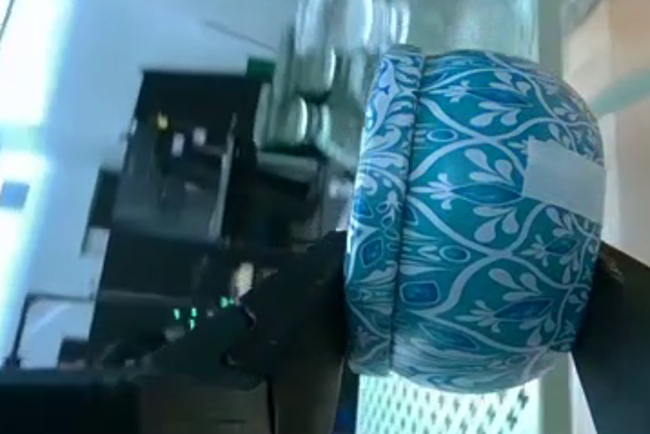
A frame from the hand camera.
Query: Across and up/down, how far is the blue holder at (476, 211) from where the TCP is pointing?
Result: 0.1 cm to the right and 2.0 cm up.
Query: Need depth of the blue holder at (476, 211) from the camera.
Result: 8.2 cm.
